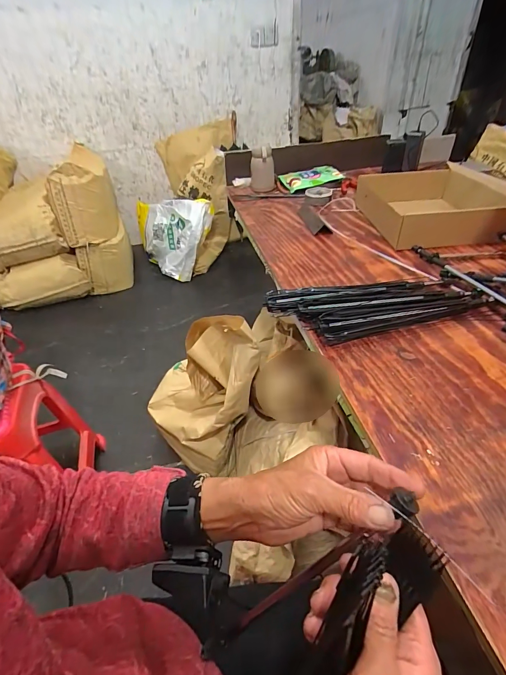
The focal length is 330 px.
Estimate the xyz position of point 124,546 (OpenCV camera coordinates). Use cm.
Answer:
(-11.6, 19.0, 30.2)

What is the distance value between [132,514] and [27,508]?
84 mm

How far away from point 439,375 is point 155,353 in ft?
5.352

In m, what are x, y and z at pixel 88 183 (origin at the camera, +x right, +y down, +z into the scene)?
(-1.027, -0.965, 2.087)

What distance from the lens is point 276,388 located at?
2.914 ft

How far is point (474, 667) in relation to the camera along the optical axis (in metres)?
0.731

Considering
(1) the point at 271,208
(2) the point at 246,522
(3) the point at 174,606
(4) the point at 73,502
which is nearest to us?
(2) the point at 246,522

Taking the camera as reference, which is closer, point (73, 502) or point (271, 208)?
point (73, 502)

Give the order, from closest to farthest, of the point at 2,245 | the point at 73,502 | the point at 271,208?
1. the point at 73,502
2. the point at 271,208
3. the point at 2,245

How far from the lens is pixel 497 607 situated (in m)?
0.269

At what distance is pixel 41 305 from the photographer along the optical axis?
91.20 inches

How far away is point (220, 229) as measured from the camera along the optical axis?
2.640 m

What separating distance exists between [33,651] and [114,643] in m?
0.194

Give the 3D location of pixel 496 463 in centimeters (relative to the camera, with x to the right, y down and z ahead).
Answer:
(26.7, 13.8, 36.5)

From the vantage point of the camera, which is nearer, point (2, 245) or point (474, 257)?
point (474, 257)

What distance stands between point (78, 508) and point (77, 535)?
22mm

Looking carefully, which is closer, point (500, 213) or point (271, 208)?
point (500, 213)

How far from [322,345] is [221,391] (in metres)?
0.535

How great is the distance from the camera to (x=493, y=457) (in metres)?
0.371

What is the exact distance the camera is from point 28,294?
2.269 meters

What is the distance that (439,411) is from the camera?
0.422 metres

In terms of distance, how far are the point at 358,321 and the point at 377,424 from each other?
19.1 centimetres

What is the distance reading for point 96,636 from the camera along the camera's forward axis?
1.233 feet
